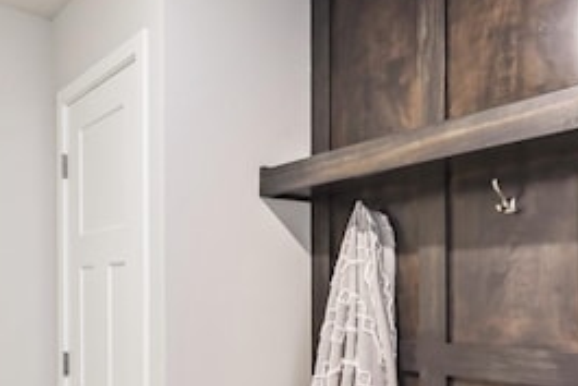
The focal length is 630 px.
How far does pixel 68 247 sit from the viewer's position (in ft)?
7.83

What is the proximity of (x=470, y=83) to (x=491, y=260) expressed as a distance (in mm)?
493

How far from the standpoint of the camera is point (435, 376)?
179cm

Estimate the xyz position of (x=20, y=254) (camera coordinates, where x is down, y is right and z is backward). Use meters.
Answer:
(0.24, -1.04, -2.41)

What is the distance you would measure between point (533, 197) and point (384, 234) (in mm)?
460

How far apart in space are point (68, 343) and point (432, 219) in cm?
144

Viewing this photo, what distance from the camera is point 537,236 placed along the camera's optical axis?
1642mm

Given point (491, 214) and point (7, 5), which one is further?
point (7, 5)

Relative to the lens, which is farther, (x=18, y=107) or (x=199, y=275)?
(x=18, y=107)

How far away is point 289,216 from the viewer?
2.13 metres

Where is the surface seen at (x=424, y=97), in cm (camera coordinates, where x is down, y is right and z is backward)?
(-27, 39, -194)

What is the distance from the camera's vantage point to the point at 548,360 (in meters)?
1.55

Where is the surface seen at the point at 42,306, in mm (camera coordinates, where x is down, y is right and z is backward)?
(454, -980, -2426)

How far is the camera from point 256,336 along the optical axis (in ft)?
6.45

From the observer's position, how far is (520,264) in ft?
5.46

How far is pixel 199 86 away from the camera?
195 centimetres

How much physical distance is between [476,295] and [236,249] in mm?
725

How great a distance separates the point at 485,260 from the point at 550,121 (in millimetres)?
460

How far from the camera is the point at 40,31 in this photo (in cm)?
262

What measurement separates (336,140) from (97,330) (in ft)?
3.49
